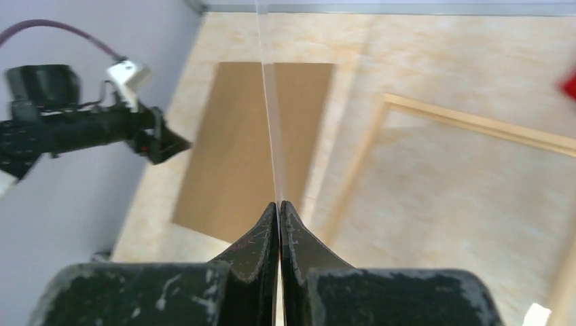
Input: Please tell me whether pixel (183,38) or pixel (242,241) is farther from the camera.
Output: Pixel (183,38) sits farther back.
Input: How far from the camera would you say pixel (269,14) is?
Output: It's roughly 701 mm from the lens.
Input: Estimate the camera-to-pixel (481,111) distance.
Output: Pixel (481,111) sits about 473 mm away.
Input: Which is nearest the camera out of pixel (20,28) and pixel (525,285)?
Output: Pixel (525,285) is nearer.
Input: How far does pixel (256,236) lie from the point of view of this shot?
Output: It's 96 mm away.
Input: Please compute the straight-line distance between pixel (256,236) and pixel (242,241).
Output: Roughly 5 mm in a straight line.
